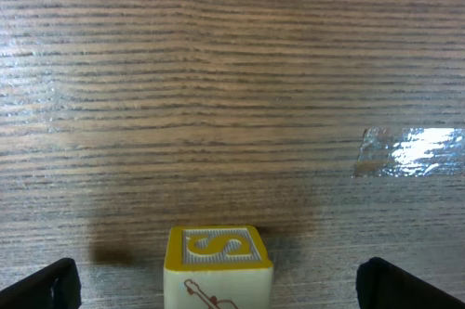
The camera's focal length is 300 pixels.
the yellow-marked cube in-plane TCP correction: left 0.0cm; up 1.3cm
